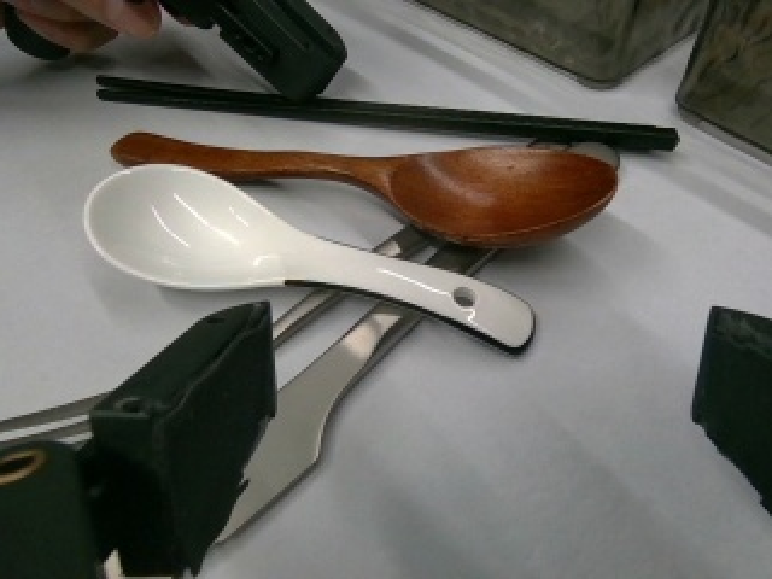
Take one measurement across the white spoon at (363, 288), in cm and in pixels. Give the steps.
Actual span ≈ 13.4 cm
Edge pixels: (90, 197), (528, 343)
Span in the image = √((528 - 90)² + (343 - 197)²) = 462 px
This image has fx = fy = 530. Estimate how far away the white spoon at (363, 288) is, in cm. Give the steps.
Distance = focal length × actual span / span in the image = 530 × 13.4 / 462 = 15.4 cm
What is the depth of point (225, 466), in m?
0.070
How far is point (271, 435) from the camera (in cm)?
12.7
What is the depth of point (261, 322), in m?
0.080
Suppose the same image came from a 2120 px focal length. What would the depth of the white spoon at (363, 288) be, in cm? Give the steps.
Distance = focal length × actual span / span in the image = 2120 × 13.4 / 462 = 61.5 cm
